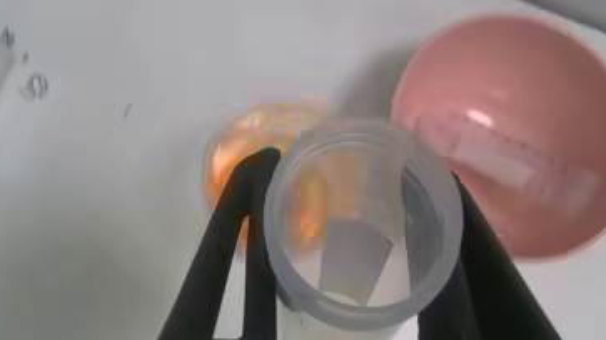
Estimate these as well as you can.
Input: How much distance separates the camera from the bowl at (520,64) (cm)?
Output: Approximately 35.3 centimetres.
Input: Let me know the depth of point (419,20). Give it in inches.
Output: I'd estimate 15.8 inches.
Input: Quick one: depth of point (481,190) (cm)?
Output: Close to 37.1 centimetres.
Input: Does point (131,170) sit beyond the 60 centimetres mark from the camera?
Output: no
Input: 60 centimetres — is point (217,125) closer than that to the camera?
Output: yes
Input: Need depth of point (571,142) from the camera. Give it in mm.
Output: 354 millimetres, roughly.
